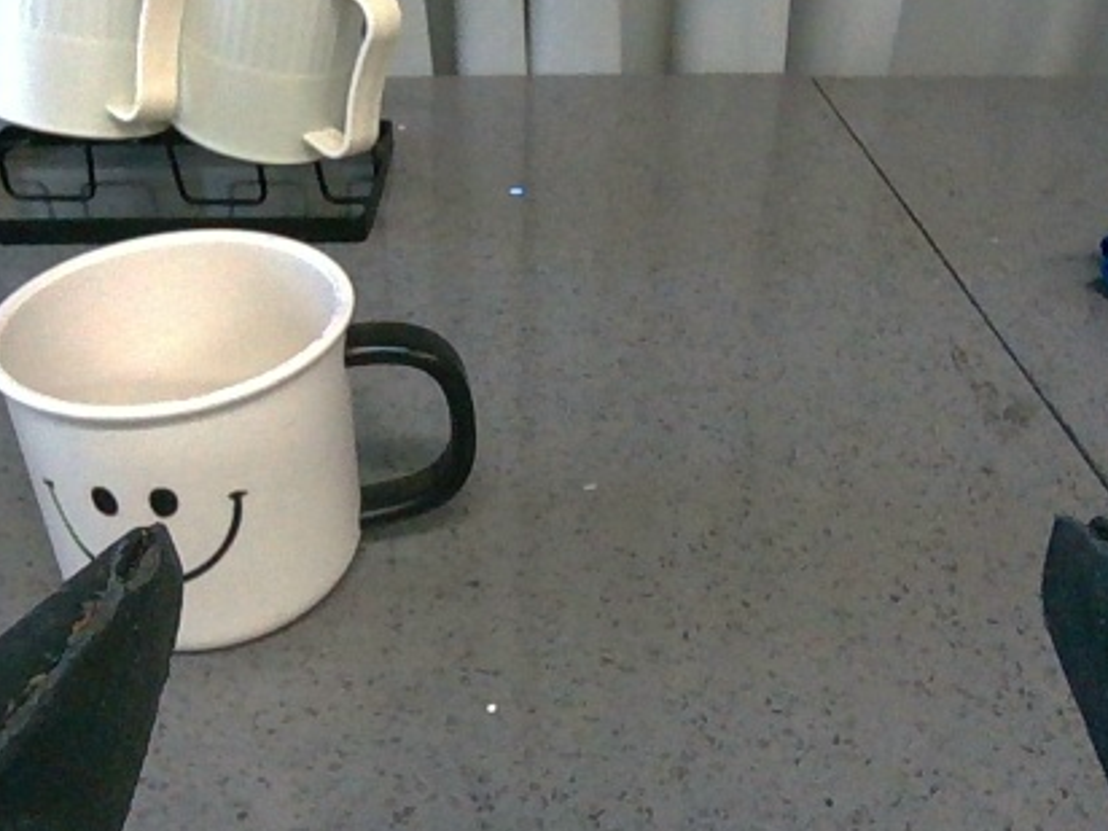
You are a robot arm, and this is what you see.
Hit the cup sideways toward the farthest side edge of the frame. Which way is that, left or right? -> right
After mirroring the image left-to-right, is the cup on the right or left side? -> right
